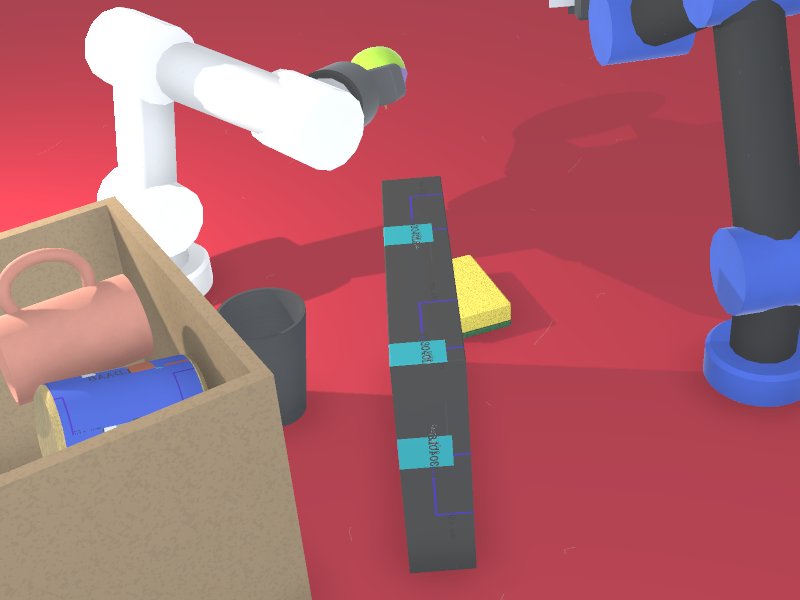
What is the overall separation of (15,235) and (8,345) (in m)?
0.144

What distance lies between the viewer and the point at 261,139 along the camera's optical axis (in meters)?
1.083

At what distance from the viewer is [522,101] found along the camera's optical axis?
156.1cm

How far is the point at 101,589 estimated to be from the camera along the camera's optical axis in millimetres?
730

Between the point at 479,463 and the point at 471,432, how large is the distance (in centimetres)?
4.1

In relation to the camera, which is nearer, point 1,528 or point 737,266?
point 1,528

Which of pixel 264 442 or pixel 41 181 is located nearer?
pixel 264 442

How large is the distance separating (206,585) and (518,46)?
1.154 m

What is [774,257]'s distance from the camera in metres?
0.931

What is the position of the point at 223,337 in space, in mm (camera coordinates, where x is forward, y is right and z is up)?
(762, -118, -25)

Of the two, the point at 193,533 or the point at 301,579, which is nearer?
the point at 193,533

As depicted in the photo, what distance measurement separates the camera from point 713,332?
3.396ft

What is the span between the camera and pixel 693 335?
3.582 ft

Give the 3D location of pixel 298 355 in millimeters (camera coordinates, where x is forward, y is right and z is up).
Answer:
(989, -88, -48)

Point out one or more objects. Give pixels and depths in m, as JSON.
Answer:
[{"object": "box", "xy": [428, 377], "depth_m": 0.763}]

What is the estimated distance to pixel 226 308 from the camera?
39.54 inches

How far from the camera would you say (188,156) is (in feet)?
4.904

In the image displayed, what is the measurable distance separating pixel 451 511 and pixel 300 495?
0.167 m
